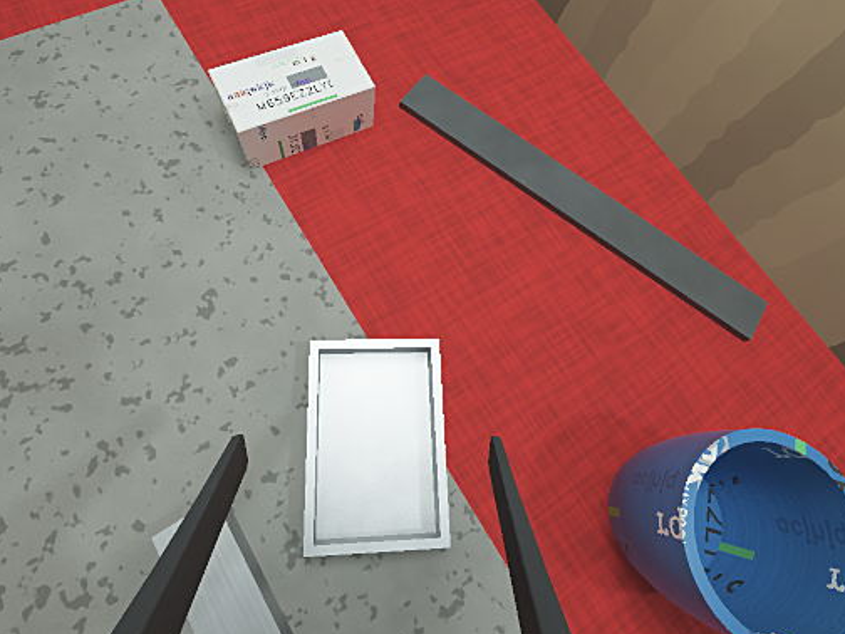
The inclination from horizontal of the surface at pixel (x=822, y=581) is 89 deg.
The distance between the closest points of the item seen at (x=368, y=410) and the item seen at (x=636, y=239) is 111 millimetres.
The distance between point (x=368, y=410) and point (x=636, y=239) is 183 millimetres.
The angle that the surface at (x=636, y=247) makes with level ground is 1 deg.
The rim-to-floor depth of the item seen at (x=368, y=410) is 14 millimetres.
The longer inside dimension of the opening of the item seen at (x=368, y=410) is 83 millimetres.
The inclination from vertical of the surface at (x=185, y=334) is 90 deg.
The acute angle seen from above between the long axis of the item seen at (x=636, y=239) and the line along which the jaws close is 36 deg.
